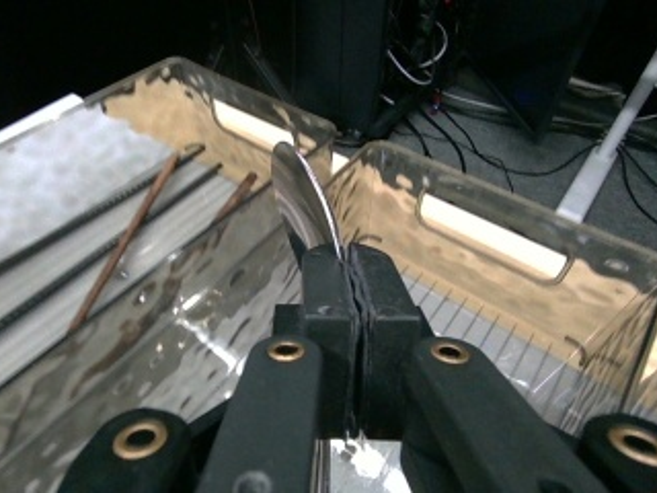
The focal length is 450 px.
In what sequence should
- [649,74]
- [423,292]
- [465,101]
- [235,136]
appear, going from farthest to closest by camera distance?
[465,101]
[649,74]
[235,136]
[423,292]

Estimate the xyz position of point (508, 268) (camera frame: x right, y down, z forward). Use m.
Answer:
(0.098, 0.012, 0.252)

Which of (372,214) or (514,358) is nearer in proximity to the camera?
(514,358)

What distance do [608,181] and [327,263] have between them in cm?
149.2

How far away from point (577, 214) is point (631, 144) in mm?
417

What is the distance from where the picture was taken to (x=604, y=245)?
0.21 metres

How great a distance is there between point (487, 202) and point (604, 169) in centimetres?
134.8

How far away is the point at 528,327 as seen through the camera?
0.26m

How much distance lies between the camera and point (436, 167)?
24.3 cm

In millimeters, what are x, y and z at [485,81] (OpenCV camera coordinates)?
(511, -541, 1494)

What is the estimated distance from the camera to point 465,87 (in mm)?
1613

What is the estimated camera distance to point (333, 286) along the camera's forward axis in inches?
3.37

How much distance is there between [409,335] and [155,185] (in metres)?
0.30

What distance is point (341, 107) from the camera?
1.30 m

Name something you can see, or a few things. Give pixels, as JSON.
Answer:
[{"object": "metal spoon", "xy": [304, 200]}]

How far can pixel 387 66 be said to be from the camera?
1319 millimetres

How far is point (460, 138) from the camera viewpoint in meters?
1.47

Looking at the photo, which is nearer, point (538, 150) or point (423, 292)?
point (423, 292)
